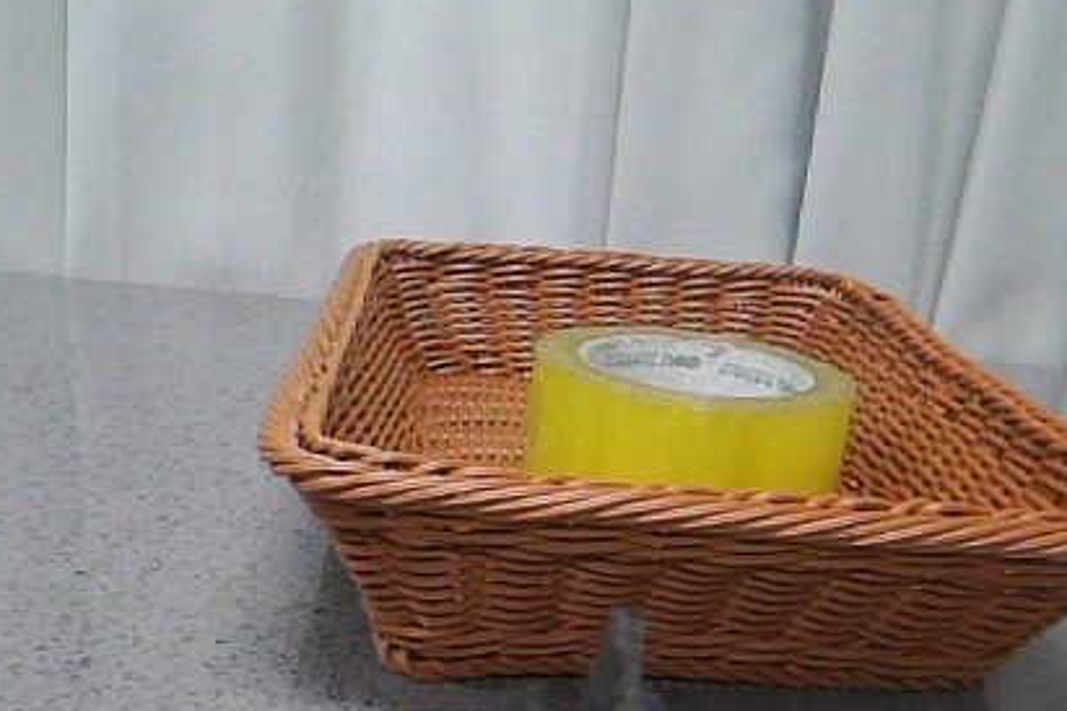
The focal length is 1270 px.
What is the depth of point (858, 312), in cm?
57.3
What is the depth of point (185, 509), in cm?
43.7
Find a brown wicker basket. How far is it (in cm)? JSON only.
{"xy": [980, 522], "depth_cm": 30.7}
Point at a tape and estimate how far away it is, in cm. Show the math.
Location: (637, 406)
Edge pixels: (534, 396), (847, 420)
Apparent size = sqrt((847 - 534)**2 + (420 - 396)**2) = 314 px
Actual size ~ 10.2 cm
Depth = focal length * actual size / apparent size = 1270 * 10.2 / 314 = 41.3 cm
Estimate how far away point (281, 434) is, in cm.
30.6
